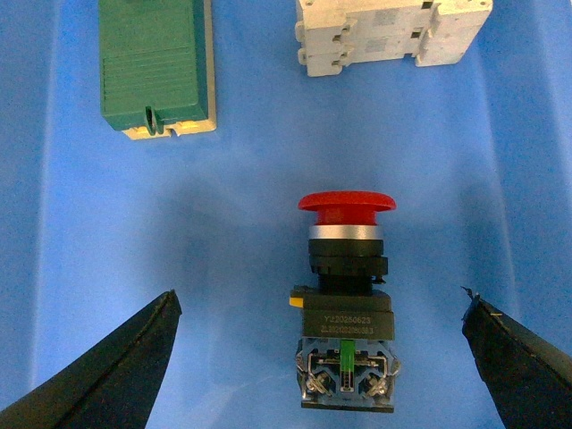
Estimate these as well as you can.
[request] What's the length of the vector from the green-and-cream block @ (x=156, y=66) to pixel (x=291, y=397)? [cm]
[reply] 15.5 cm
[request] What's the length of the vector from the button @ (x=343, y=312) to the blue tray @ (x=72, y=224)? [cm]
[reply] 13.8 cm
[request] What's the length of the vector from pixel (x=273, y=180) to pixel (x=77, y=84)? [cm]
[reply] 11.8 cm
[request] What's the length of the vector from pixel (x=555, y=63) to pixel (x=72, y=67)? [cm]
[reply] 22.3 cm
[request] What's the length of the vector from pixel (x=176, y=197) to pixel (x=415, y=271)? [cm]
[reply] 11.7 cm
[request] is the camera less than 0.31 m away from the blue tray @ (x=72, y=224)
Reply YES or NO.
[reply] YES
